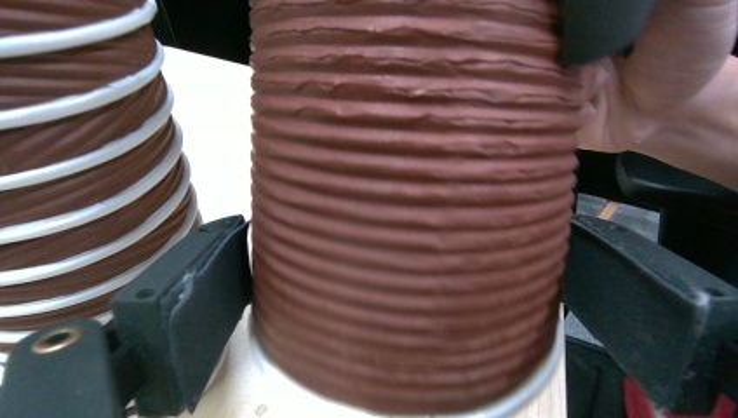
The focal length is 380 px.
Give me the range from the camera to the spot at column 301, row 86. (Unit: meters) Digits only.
0.061

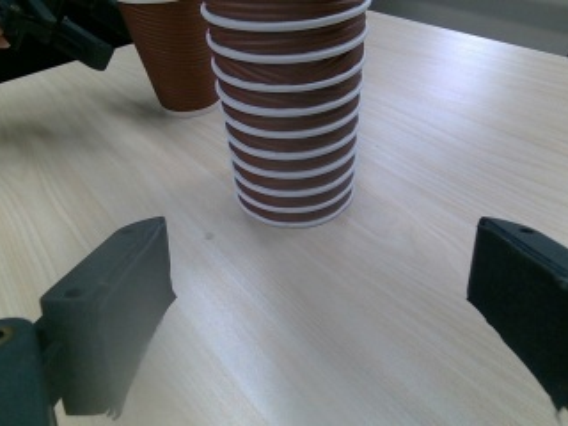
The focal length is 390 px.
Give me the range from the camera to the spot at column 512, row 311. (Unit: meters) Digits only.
0.085

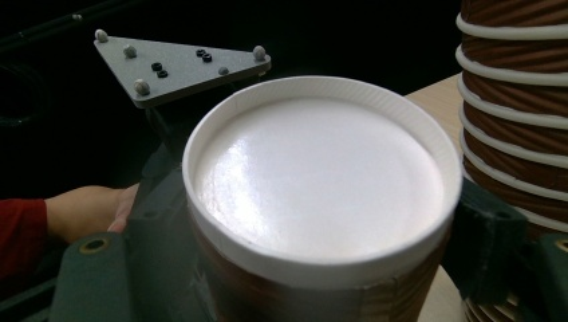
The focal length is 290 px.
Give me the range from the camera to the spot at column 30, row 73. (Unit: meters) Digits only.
1.033

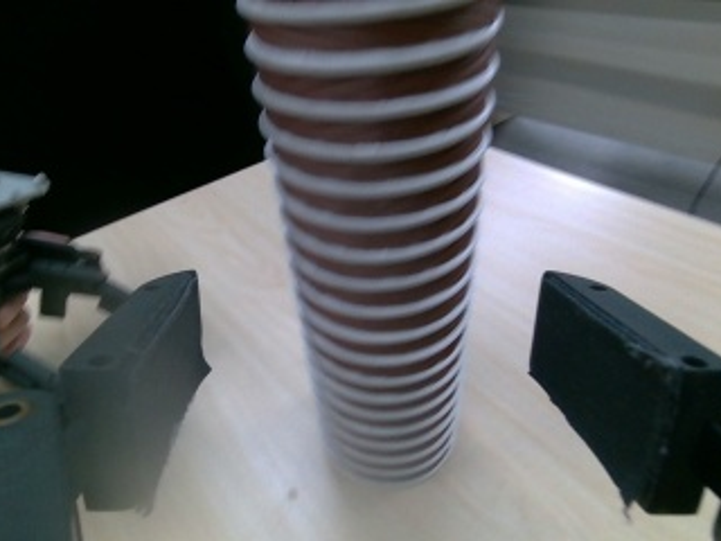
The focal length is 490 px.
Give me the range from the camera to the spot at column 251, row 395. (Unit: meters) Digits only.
0.349

